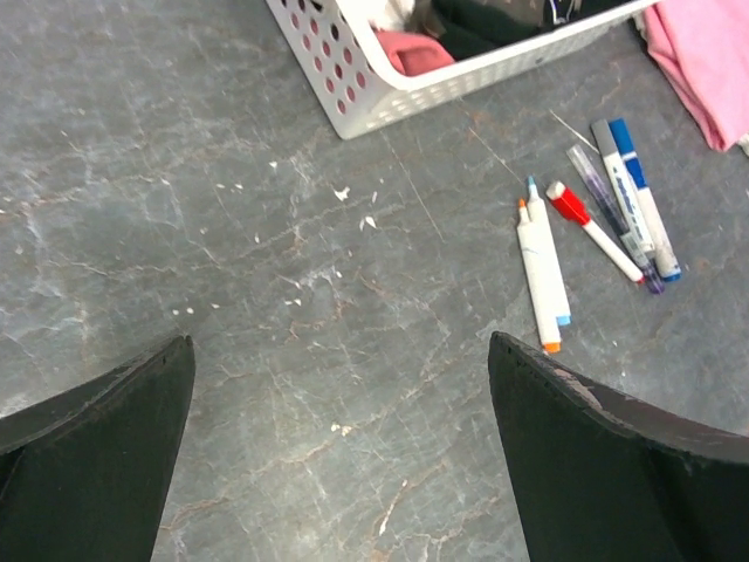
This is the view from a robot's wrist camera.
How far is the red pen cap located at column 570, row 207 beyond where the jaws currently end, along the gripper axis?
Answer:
8.1in
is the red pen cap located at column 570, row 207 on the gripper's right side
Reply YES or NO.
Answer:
YES
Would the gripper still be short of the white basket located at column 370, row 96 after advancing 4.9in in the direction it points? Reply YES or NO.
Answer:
YES
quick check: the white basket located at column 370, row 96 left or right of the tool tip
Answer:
right
